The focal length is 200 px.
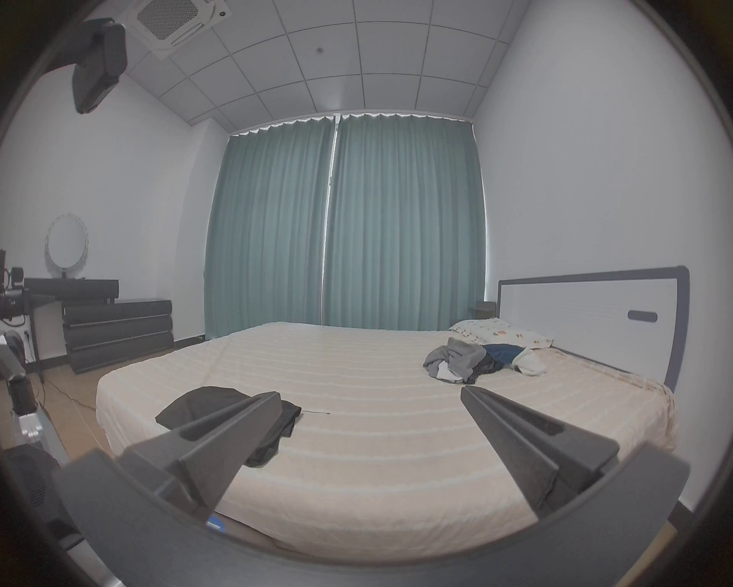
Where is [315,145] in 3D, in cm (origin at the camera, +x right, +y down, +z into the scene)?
(-60.8, -176.2, 197.8)

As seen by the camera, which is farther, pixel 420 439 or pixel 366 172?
pixel 366 172

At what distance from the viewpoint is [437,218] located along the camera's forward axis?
1.910 metres

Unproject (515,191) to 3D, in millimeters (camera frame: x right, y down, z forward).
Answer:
(1237, -849, 1293)

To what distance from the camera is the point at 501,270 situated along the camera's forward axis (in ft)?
5.246

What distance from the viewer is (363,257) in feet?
6.509

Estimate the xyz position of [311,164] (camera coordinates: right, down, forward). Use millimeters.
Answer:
(-632, -1486, 1989)

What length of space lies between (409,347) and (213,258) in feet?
8.248

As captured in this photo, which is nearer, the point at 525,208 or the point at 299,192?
the point at 525,208

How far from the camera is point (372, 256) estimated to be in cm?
197.7

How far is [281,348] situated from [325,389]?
1.589ft

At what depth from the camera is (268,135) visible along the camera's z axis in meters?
2.033

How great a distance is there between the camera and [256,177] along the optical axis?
205.7 centimetres

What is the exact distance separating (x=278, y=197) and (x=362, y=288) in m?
1.440

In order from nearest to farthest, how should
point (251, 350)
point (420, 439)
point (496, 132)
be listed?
1. point (420, 439)
2. point (251, 350)
3. point (496, 132)

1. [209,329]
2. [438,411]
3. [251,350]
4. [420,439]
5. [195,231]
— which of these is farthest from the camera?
[209,329]

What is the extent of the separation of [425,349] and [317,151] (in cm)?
235.1

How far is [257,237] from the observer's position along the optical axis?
81.48 inches

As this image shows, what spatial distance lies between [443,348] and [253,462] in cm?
77.9

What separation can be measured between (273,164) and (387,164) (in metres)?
1.381

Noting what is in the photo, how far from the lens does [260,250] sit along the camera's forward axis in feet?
6.796

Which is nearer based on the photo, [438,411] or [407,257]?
[438,411]

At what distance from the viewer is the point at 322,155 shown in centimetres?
196.9
